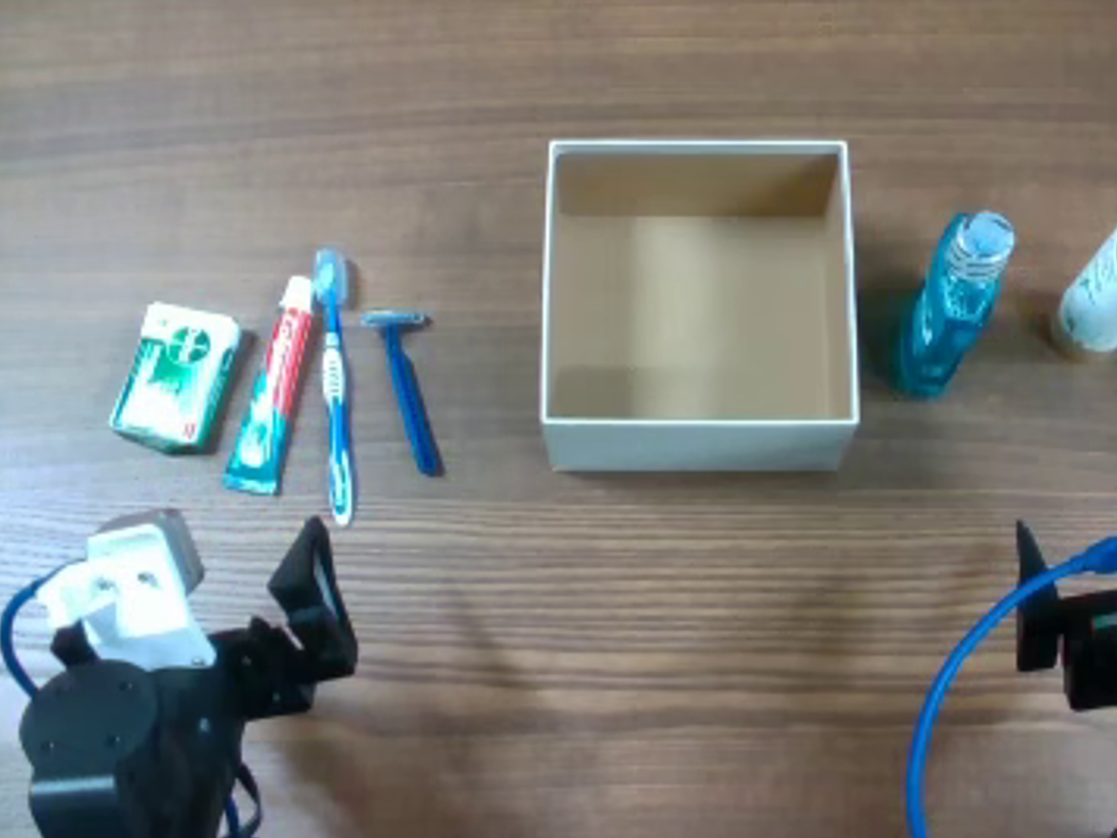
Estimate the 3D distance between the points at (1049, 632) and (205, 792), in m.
0.42
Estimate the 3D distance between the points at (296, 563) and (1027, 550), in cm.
38.4
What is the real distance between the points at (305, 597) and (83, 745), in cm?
15.1
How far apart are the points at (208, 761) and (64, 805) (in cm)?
10.4
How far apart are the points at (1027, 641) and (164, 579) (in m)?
0.47
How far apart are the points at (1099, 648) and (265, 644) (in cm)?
41.2
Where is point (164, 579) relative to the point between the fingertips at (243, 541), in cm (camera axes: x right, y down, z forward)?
-4.4, 2.1, 0.0
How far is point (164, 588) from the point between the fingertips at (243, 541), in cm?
5.0
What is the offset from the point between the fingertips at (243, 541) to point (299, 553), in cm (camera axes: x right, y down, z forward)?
4.5, 0.1, -5.7
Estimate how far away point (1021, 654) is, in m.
0.75
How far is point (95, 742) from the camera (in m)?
0.58
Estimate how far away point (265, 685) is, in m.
0.72
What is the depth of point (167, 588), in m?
0.80
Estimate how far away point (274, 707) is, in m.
0.73
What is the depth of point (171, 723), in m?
0.61
